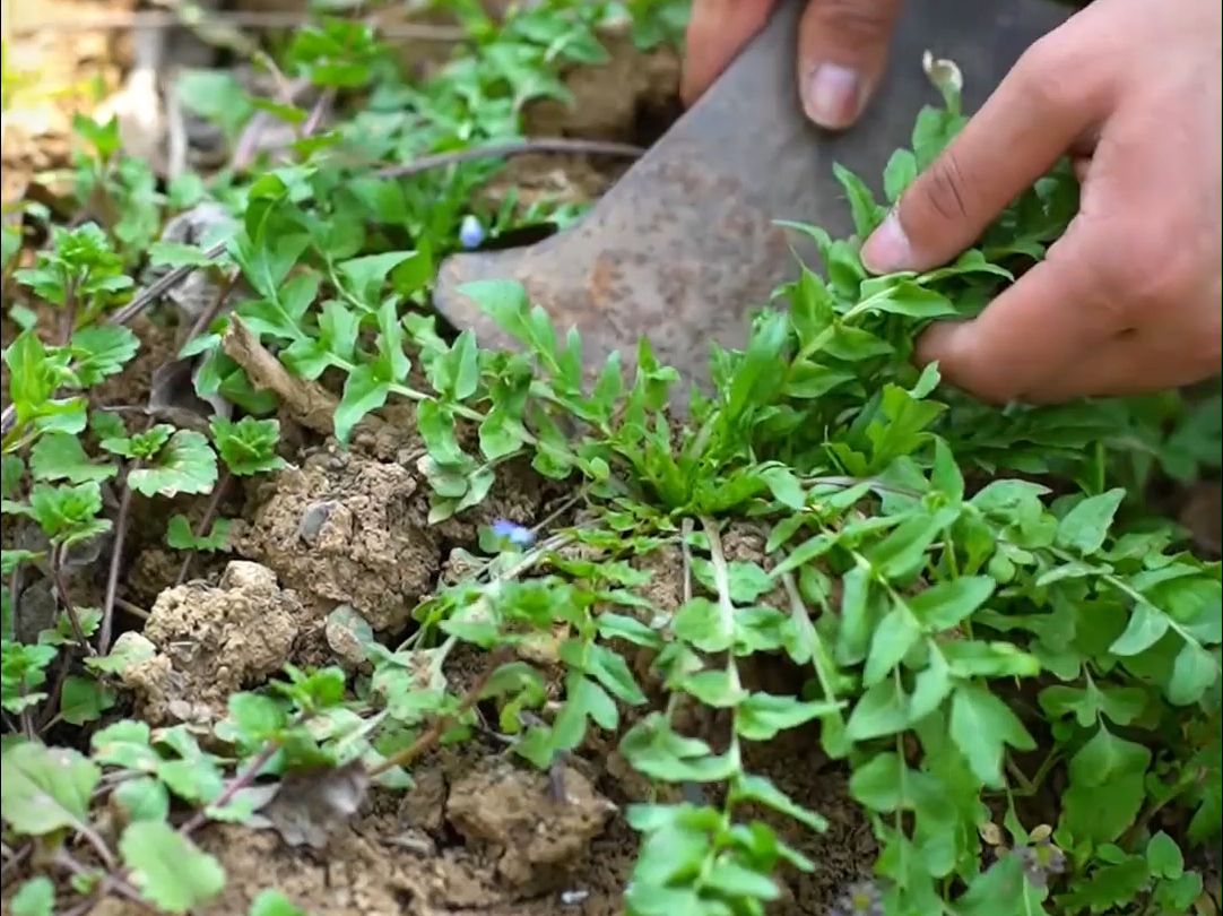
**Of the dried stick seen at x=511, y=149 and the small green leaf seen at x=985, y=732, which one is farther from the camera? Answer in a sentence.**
In terms of distance to the camera, between the small green leaf seen at x=985, y=732 and the dried stick seen at x=511, y=149 the larger belongs to the dried stick.

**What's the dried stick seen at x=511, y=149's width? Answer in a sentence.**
In reality, the dried stick seen at x=511, y=149 is 4 mm wide.

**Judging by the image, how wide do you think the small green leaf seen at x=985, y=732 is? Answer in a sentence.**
The true width of the small green leaf seen at x=985, y=732 is 15 mm.

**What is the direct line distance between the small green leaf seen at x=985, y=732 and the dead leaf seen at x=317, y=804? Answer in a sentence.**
As the crow flies, the small green leaf seen at x=985, y=732 to the dead leaf seen at x=317, y=804 is 149 mm.

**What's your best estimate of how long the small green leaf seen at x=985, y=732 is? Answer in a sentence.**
At its longest, the small green leaf seen at x=985, y=732 measures roughly 24 mm.

